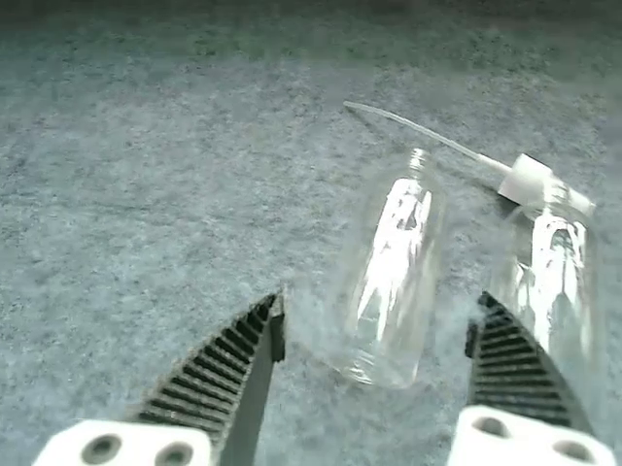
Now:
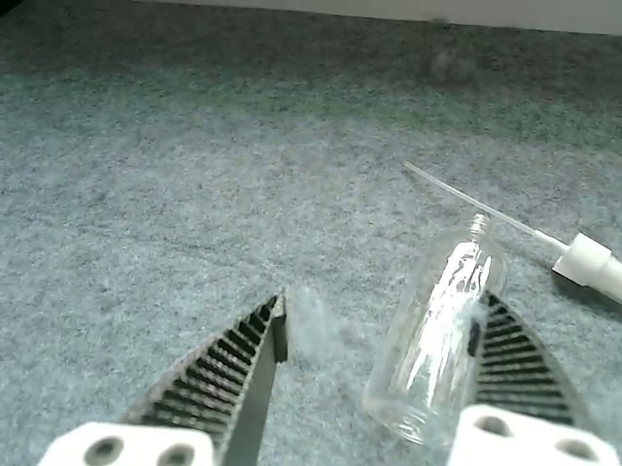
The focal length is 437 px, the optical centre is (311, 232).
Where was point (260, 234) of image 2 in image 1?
[198, 189]
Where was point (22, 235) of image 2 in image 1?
out of view
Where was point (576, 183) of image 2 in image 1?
[513, 109]
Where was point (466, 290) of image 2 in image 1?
[407, 228]
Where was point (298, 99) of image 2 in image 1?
[227, 40]
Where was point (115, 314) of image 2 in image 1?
[50, 285]
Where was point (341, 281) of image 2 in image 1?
[285, 230]
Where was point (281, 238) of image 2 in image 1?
[220, 192]
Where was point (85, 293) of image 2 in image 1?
[14, 267]
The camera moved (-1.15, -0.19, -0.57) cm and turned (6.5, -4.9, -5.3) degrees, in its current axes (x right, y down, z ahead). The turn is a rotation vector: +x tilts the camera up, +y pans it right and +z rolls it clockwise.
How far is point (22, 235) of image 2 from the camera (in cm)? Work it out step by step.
Match in image 1: out of view, so can't triangulate
Depth ≈ 27.4 cm
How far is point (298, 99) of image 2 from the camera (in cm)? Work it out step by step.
Match in image 1: (227, 40)
Lens distortion: small
With the camera's turn undone = (227, 40) rotated by (-6.5, 4.9, 5.3) degrees = (283, 93)
Shift in x = 283 - 298 = -15 px
Pixels from centre = 283 - 311 = -28 px
Depth = (focal length * move right - pixels from centre * move ahead) / shift = (437 * (-1.15) - (-28) * (-0.57)) / (-15) = (-502.55 - 15.96) / (-15) = -518.51 / (-15) = 34.6 cm
